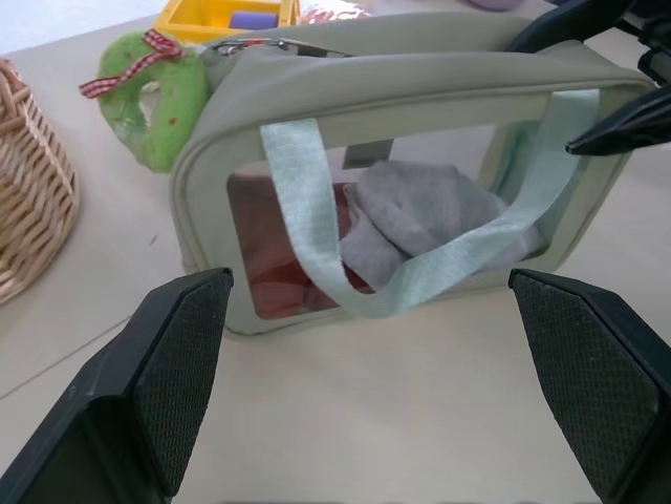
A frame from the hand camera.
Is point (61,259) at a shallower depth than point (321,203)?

nope

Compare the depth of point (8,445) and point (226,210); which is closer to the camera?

point (226,210)

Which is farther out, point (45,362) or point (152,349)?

point (45,362)

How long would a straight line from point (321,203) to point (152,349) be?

about 0.119 m

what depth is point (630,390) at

about 0.062 m

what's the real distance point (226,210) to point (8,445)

about 0.181 m

